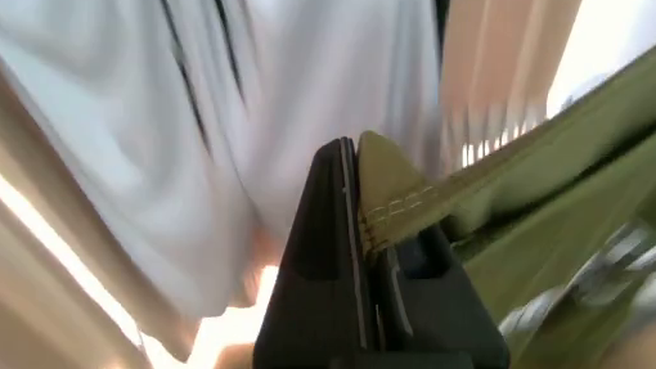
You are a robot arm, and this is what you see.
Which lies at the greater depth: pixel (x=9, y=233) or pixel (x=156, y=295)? Pixel (x=156, y=295)
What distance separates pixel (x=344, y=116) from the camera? 36.8 cm
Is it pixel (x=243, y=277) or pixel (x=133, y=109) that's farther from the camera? Pixel (x=243, y=277)
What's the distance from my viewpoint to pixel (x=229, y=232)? 54.2 cm
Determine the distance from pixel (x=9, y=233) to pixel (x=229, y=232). 31.0 cm
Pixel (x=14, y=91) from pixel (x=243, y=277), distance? 37.2 cm
